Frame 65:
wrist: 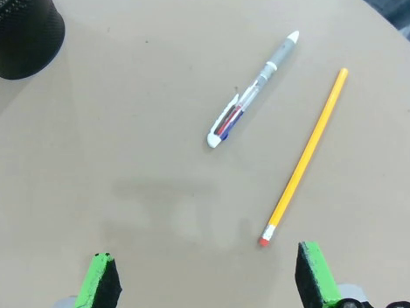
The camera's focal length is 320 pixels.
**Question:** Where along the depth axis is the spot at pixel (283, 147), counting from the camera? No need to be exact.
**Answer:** 0.27 metres

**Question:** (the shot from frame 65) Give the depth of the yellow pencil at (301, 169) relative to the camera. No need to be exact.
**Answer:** 0.26 metres

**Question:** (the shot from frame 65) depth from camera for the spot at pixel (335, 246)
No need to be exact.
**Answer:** 0.26 metres

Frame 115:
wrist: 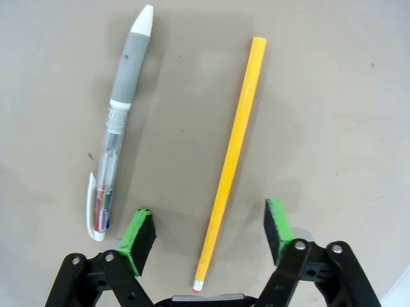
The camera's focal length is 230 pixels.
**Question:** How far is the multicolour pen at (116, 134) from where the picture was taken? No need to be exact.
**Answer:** 0.11 metres

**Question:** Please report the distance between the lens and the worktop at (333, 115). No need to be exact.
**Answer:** 0.13 metres

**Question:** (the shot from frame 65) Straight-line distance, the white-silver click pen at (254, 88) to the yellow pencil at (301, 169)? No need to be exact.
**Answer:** 0.08 metres

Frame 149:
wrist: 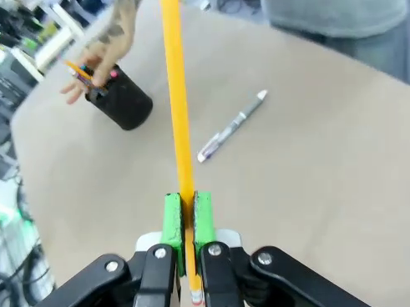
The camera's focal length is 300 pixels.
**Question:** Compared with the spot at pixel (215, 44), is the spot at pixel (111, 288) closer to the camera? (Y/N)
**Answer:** Y

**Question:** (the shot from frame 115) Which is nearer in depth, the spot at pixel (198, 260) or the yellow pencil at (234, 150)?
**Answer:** The yellow pencil at (234, 150)

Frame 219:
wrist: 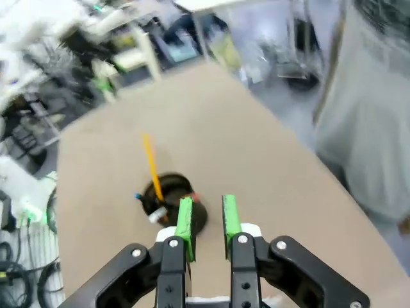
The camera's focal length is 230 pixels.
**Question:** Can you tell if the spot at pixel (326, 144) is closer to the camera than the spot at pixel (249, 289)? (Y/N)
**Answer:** N

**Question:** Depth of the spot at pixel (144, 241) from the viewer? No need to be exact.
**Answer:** 0.41 metres

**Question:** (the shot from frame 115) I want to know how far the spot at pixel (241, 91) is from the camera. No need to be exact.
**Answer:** 0.12 metres

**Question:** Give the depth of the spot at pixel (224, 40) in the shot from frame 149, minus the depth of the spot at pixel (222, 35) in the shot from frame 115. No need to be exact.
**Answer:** 0.44 metres

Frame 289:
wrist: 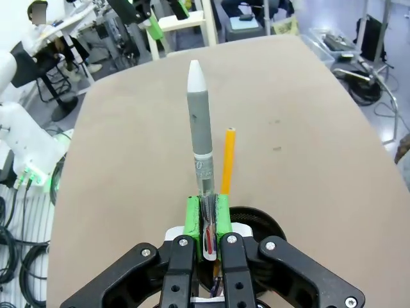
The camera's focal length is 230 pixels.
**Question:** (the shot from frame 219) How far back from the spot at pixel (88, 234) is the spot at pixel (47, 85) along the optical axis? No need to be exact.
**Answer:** 1.71 metres

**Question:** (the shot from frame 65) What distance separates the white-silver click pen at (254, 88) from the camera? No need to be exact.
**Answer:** 0.26 metres

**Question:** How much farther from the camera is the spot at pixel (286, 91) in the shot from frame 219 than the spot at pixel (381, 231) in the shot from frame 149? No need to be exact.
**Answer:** 1.48 metres

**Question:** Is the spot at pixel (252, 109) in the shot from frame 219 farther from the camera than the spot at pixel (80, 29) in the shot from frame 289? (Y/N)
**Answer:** N

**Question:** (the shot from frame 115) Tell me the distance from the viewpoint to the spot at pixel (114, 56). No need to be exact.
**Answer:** 0.11 metres

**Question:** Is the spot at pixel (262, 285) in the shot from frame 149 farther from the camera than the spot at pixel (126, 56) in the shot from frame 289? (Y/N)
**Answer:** N

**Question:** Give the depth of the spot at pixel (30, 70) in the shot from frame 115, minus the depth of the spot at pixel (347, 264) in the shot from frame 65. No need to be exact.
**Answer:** -0.16 metres

